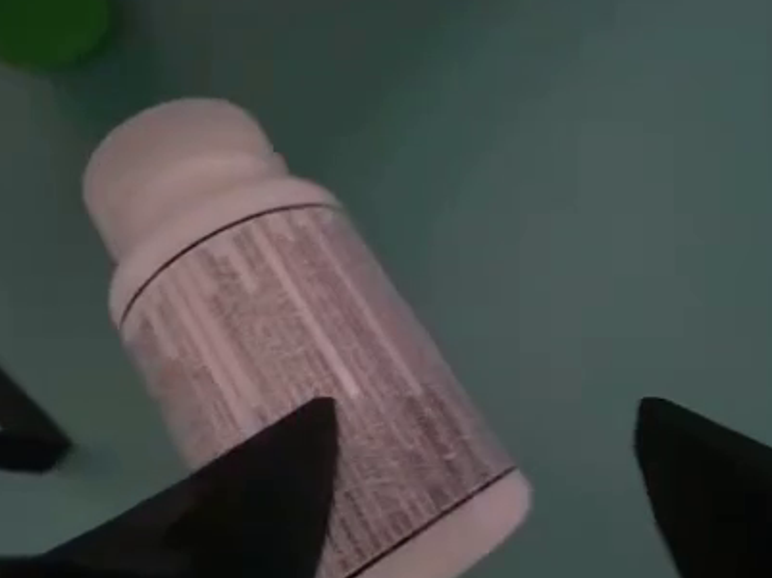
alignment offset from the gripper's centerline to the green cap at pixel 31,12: 0.144m to the left; 0.081m up
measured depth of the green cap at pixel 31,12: 0.205m
